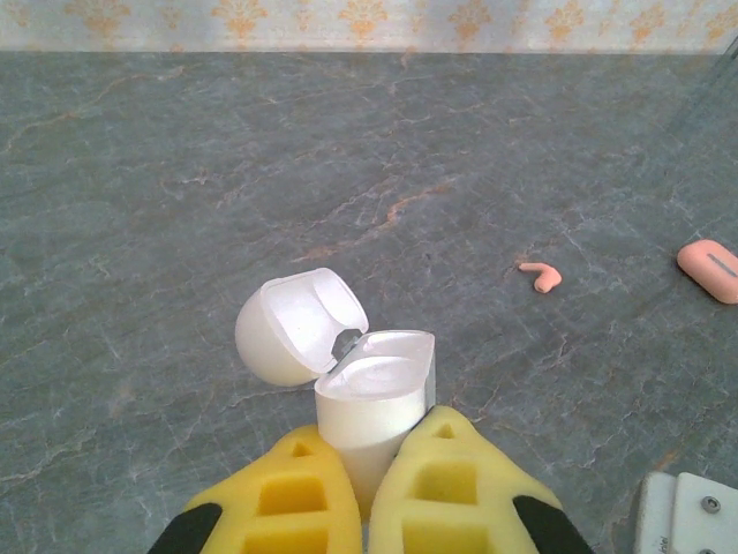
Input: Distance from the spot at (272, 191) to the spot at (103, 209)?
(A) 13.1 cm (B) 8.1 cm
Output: A
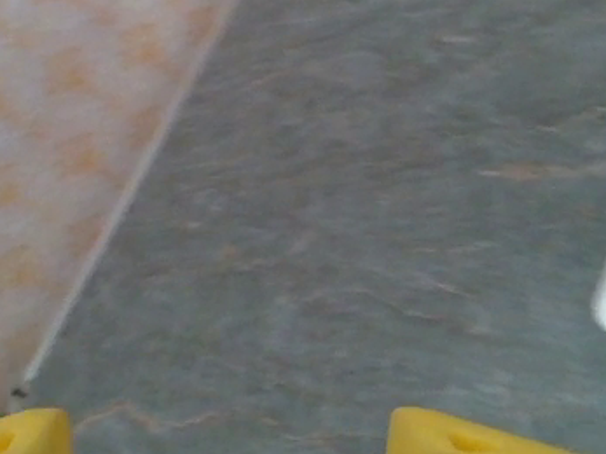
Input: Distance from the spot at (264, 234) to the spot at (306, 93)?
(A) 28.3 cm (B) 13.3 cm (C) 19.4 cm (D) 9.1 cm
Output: B
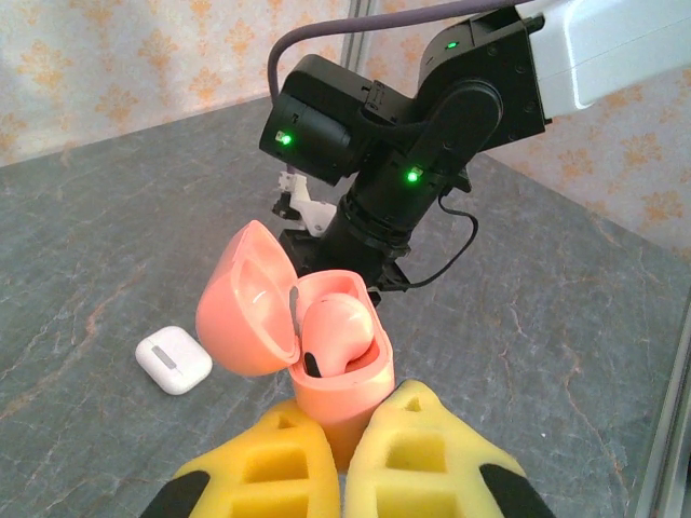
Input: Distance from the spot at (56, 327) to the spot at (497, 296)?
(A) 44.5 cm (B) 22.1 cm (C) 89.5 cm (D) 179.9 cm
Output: A
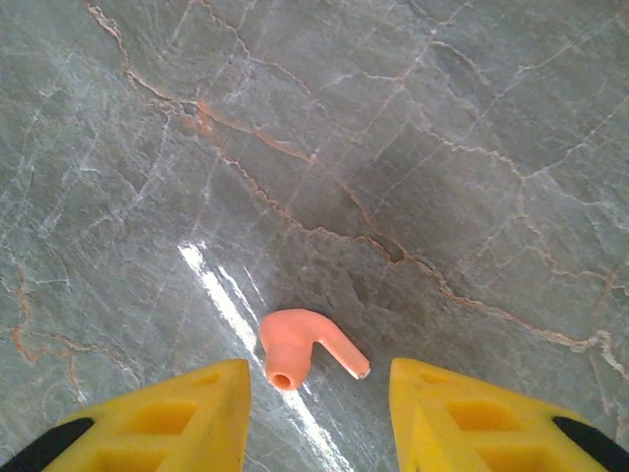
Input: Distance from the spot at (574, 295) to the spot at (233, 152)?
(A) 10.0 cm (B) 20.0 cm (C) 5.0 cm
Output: A
